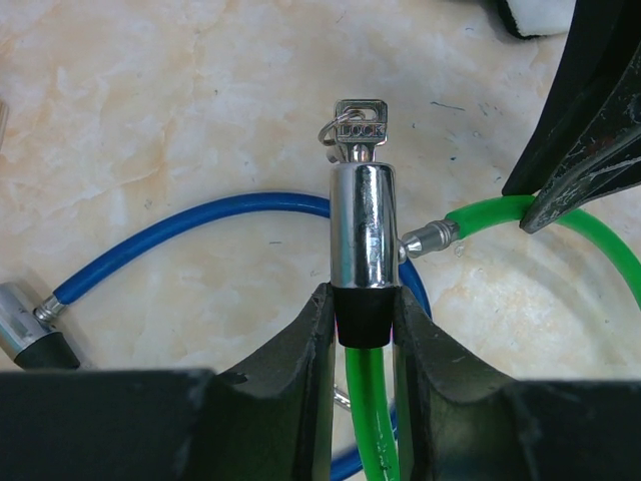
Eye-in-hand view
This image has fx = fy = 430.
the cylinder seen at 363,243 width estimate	21 mm
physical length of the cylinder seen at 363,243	38 mm
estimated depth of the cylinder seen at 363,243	133 mm
